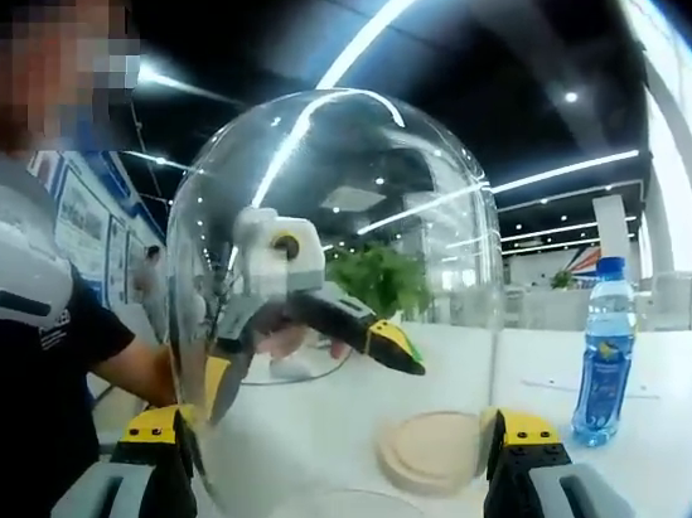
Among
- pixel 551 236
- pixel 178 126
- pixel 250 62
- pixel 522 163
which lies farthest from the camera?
pixel 551 236

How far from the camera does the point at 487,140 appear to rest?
266.9 centimetres

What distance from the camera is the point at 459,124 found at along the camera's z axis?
8.231 feet

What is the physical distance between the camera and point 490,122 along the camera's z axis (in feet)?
7.80

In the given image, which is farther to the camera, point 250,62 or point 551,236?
point 551,236

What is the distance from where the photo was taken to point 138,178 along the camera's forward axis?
277.3 cm

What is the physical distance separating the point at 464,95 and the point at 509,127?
75.7 cm

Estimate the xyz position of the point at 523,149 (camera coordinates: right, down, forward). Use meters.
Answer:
(2.257, -1.448, 2.628)

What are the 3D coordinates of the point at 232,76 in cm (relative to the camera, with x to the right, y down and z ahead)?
(-101.0, -171.3, 185.6)

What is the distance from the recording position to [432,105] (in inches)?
91.29

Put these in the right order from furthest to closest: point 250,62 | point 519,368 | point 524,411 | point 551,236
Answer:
point 551,236
point 250,62
point 519,368
point 524,411

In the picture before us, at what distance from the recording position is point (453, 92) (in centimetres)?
209.3

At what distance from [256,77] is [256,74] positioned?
0.107 feet

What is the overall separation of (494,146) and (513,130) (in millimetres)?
377

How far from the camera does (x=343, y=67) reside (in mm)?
1819

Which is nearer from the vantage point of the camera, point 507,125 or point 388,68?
point 388,68

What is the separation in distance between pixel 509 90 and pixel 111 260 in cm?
452.8

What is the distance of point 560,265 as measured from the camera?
3.63 m

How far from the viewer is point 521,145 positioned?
2577 millimetres

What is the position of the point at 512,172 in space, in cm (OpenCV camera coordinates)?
(235.7, -128.4, 310.6)

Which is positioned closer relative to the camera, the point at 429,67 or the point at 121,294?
the point at 429,67

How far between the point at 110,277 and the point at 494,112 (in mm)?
4518

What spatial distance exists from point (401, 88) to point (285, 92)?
110.7 cm
